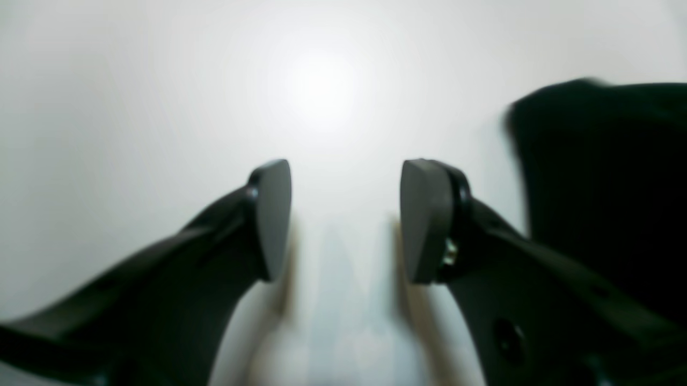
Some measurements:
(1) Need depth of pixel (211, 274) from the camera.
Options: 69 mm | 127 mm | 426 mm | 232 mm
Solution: 69 mm
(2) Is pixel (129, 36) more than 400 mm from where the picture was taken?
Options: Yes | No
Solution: No
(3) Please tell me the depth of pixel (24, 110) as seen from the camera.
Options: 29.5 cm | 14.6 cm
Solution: 14.6 cm
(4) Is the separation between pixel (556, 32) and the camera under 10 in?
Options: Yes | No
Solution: Yes
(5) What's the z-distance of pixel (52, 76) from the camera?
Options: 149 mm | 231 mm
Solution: 149 mm
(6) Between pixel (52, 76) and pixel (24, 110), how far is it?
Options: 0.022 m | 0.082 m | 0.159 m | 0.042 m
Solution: 0.022 m
